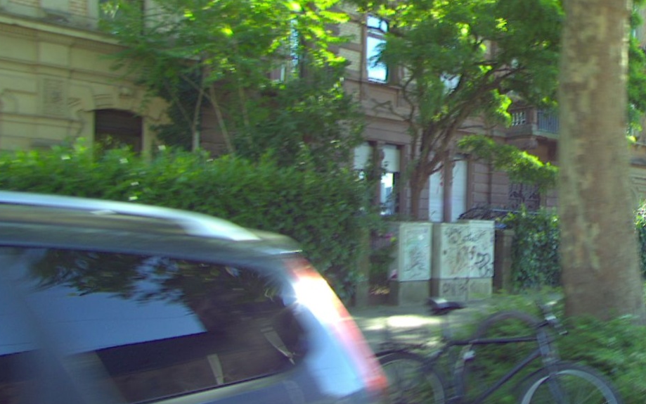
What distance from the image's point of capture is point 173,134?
16126 millimetres

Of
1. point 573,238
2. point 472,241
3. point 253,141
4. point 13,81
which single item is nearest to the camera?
point 573,238

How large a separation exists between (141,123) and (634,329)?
42.6 ft

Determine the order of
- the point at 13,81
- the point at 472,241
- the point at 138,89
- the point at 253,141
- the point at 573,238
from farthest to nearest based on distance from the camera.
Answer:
the point at 138,89 > the point at 13,81 > the point at 472,241 > the point at 253,141 > the point at 573,238

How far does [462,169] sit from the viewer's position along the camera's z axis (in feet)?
74.4

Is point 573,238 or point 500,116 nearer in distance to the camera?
point 573,238

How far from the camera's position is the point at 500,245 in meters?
14.2

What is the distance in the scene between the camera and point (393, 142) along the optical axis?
2082 cm

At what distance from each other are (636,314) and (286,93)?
7926mm

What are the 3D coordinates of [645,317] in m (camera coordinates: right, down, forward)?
(2.58, 0.88, 5.37)

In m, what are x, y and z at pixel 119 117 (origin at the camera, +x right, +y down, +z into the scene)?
(-4.44, -1.77, 15.79)

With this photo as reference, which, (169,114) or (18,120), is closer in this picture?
(18,120)

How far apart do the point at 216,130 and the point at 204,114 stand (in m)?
0.47

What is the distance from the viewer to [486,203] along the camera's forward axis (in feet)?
64.9

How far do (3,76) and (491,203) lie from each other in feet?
41.1

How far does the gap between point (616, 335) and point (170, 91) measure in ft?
41.6

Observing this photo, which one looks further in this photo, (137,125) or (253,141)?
(137,125)

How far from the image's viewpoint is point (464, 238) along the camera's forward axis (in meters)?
12.9

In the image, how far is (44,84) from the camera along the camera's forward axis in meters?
14.5

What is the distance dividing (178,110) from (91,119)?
1926mm

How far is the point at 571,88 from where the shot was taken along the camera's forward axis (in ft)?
18.3

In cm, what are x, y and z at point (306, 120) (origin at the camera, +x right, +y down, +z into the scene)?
(-24, -132, 1194)

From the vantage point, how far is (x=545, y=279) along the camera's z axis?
19.7ft
